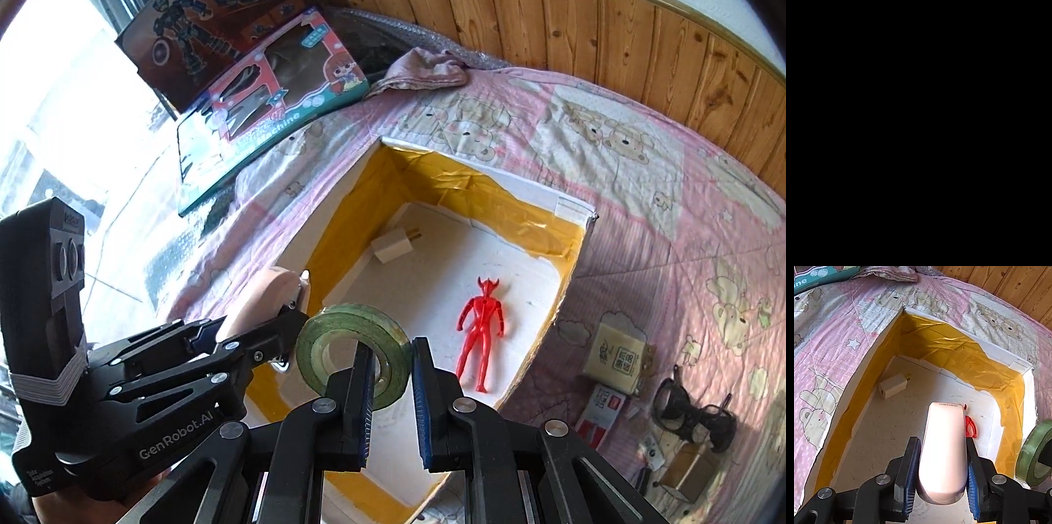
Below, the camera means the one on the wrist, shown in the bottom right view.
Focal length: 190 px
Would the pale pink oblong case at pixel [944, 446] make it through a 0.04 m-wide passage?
Yes
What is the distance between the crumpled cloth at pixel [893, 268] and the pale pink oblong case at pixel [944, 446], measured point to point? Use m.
Just about 0.489 m.
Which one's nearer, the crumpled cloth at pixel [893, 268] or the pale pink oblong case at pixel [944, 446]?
That's the pale pink oblong case.
